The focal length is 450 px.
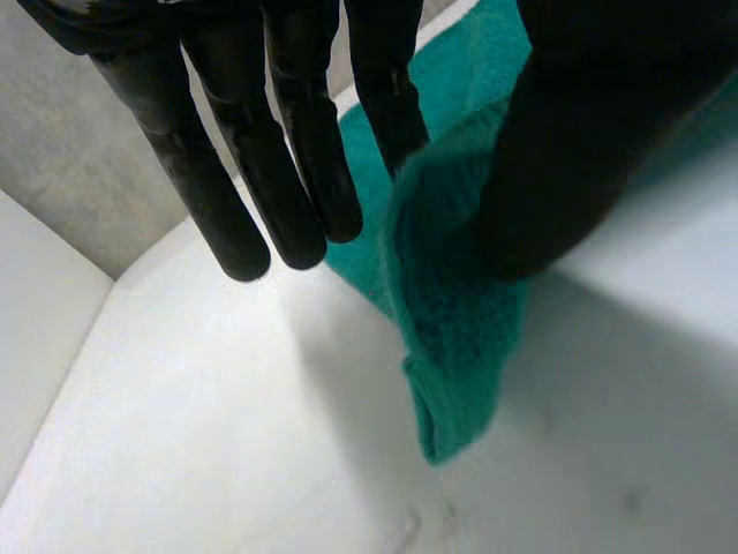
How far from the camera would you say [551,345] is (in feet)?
0.41

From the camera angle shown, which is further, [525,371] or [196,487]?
[196,487]

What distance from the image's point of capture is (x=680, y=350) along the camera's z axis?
104mm

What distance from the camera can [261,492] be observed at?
15.5 cm

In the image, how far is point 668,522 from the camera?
0.273 ft

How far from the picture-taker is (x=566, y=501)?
0.312 ft

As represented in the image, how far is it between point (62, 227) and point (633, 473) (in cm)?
67.8

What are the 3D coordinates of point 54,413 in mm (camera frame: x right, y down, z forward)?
(-258, 109, 367)

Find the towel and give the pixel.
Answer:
(456,335)

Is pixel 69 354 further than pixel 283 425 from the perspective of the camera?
Yes

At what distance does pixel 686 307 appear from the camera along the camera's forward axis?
0.11 meters

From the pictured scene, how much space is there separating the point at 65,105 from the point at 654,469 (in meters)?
0.66

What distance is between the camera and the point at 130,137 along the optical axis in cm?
56.4

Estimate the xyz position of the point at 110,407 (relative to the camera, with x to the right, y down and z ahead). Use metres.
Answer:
(-0.175, 0.085, 0.302)

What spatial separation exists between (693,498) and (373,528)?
0.240ft

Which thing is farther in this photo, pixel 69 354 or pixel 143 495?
pixel 69 354

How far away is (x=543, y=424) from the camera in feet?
0.36

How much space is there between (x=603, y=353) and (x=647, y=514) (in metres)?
0.04
